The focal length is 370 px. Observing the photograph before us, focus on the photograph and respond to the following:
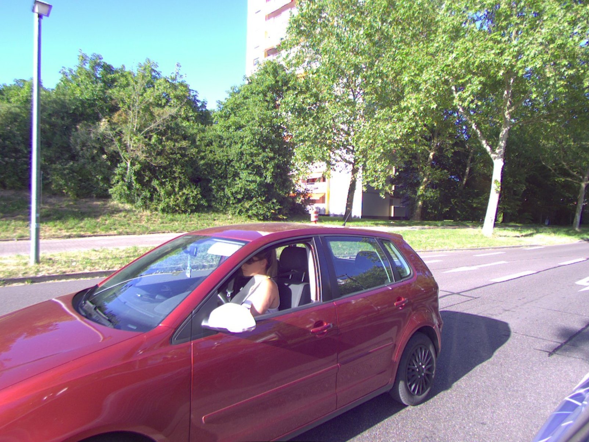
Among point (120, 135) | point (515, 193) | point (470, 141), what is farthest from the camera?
point (515, 193)

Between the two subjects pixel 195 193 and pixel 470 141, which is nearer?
pixel 195 193

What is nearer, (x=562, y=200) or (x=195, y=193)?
(x=195, y=193)

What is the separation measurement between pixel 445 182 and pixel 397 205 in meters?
9.72

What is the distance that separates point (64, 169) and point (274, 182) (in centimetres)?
1173

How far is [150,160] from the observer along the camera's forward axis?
20320 millimetres

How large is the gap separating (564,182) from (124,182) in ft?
210

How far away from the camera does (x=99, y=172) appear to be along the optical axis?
1895cm

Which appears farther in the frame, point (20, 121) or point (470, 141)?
point (470, 141)

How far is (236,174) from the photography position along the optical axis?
73.5 feet

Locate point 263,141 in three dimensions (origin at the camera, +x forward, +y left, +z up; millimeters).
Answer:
(23033, 1962, 4866)

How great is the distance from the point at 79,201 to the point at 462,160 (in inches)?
1503

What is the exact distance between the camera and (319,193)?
49068 mm

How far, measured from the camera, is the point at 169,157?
69.4 ft

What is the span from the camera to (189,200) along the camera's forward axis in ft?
66.5

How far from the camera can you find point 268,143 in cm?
2315

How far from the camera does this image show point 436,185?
43.2m

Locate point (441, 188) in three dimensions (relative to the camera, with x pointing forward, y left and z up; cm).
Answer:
(3910, -1549, 328)

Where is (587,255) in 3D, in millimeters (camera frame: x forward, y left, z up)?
(15503, -12080, -1381)

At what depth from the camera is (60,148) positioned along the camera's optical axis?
19.0m

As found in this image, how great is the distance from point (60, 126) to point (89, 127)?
1.74m

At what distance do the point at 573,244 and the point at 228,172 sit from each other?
20764mm

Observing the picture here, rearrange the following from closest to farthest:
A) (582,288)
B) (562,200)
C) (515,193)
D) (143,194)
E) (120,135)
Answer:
(582,288), (143,194), (120,135), (515,193), (562,200)
